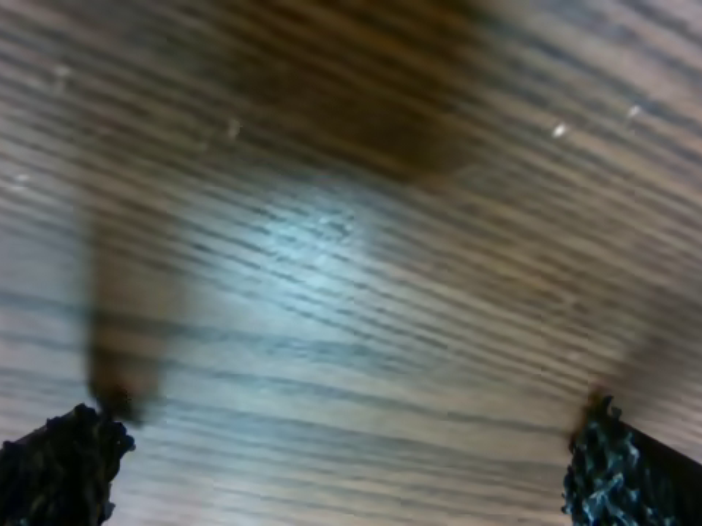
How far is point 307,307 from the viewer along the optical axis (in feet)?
0.276

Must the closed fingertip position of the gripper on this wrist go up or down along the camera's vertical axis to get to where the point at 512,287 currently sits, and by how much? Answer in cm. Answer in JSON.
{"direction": "up", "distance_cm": 3.0}

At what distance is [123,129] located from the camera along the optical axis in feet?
0.220

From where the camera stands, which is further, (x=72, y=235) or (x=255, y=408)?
(x=255, y=408)

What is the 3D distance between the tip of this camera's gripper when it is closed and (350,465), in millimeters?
21

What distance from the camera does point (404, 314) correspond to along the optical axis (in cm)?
8.4

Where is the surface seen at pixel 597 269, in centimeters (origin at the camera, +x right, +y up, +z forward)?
(4.0, -0.1, 7.7)

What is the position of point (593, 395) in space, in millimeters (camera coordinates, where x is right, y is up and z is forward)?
(48, -26, 94)

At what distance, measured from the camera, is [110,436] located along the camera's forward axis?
9.3 centimetres

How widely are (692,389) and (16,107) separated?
0.125 meters

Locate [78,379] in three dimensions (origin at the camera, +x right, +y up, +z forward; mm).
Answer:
(-57, -24, 99)

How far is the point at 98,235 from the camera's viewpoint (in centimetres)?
7.8

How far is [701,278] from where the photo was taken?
0.077m

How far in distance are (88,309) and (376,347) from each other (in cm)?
5.4

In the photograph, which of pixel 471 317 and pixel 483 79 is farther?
pixel 471 317

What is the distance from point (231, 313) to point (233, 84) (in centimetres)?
4.1

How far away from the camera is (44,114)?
2.61 inches

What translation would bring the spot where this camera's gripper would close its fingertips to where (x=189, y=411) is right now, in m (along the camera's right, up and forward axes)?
(-0.035, 0.002, 0.008)

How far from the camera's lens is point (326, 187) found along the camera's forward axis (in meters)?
0.071

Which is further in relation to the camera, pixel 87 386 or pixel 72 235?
pixel 87 386

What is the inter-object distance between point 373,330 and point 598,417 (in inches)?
1.83

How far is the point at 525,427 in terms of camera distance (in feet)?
0.329

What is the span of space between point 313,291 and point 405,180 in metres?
0.026

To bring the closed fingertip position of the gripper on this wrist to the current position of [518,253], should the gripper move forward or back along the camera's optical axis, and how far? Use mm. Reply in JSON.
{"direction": "back", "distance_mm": 19}
